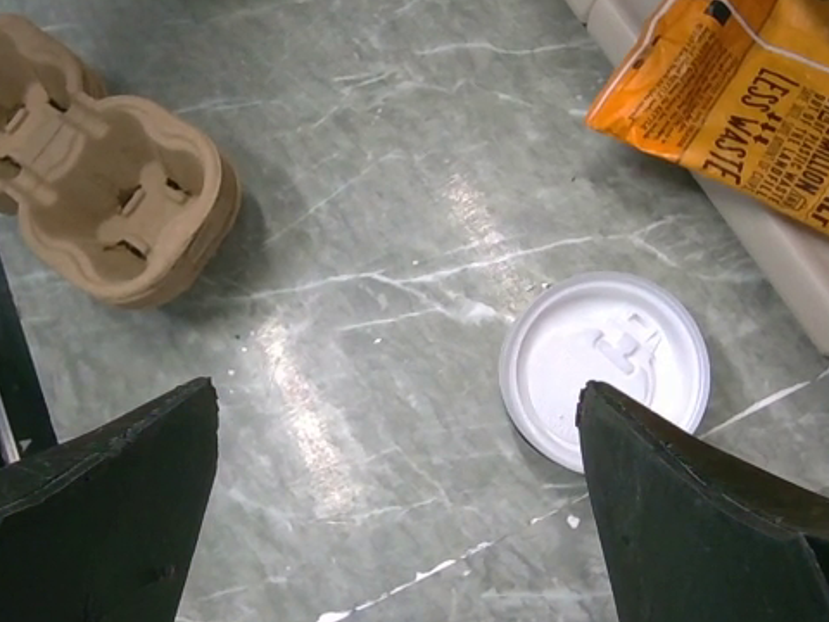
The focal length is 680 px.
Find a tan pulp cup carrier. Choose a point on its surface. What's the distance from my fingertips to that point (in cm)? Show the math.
Where the fingertips would meet: pixel (397, 396), depth ≈ 14.9 cm
Tan pulp cup carrier: pixel (123, 194), depth ≈ 40.2 cm
Ahead = object depth − fingertip depth = 40.2 − 14.9 = 25.3 cm
Right of the fingertips ≈ -17.3 cm
Down from the fingertips ≈ -8.9 cm
Straight-line distance = √(ahead² + right² + down²) = √(25.3² + (-17.3)² + (-8.9)²) = 31.9 cm
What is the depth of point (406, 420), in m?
0.374
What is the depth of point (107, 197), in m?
0.397
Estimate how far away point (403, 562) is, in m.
0.358
